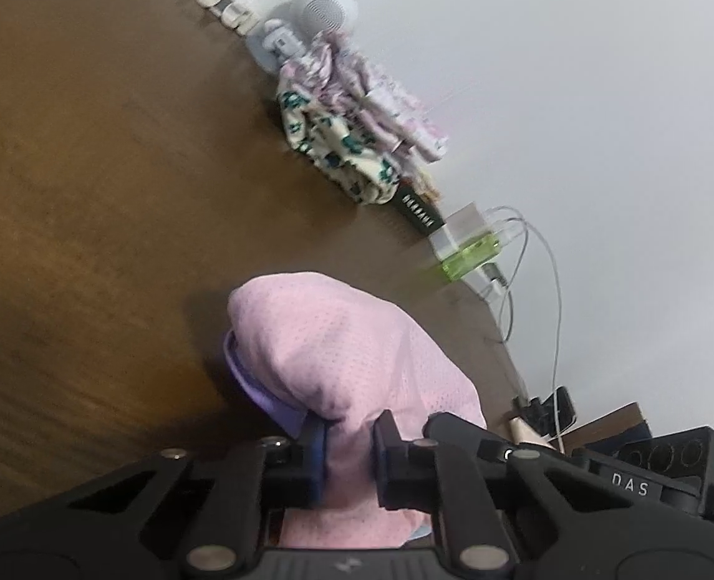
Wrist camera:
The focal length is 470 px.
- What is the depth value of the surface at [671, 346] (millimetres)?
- 1101 millimetres
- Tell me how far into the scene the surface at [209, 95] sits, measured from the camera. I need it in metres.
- 0.329 metres
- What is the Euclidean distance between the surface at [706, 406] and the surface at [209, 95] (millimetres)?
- 1338 millimetres
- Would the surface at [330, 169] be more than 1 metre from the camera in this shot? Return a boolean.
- false
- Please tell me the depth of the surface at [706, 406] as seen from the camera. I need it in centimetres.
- 97.5 centimetres
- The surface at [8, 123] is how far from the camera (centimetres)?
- 14.9 centimetres
